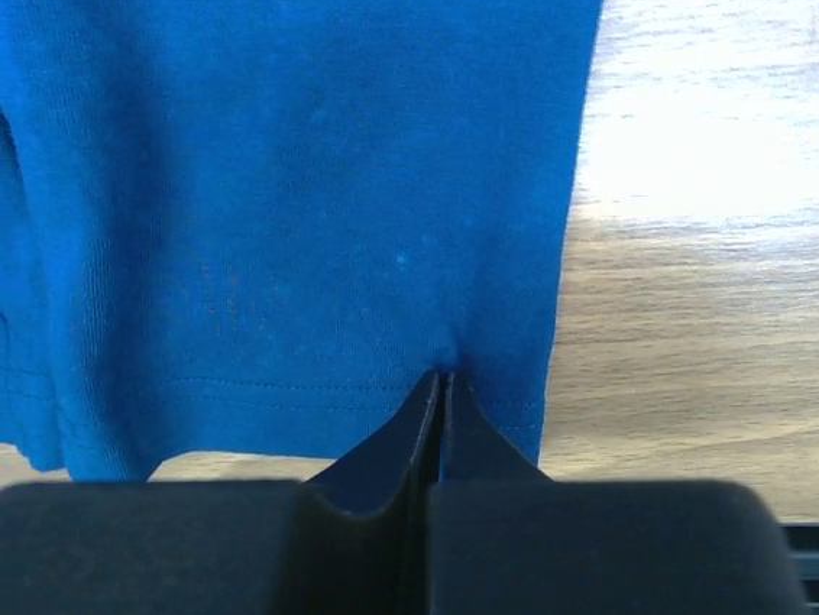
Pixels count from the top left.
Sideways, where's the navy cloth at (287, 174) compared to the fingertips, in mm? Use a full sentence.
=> The sideways correction needed to align the end effector with the navy cloth at (287, 174) is 35 mm to the left.
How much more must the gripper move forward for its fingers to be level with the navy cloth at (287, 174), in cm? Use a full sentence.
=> Projected onto the approach axis, the distance from the fingertips to the navy cloth at (287, 174) comes to 2.6 cm.
